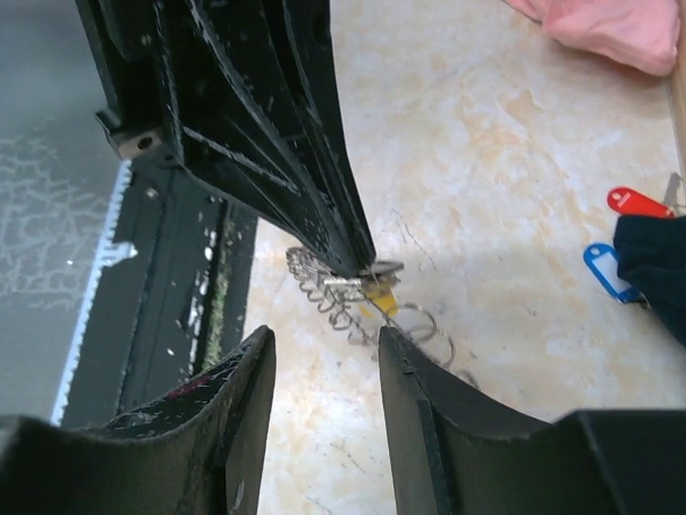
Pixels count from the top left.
Given the gripper's current pointing direction, how far ahead of the fingertips is the blue tag?
A: 73 millimetres
B: 144 millimetres
-> B
how much do we shift the wrist sideways to center the fingers on the blue tag
A: left by 198 millimetres
B: right by 198 millimetres
-> B
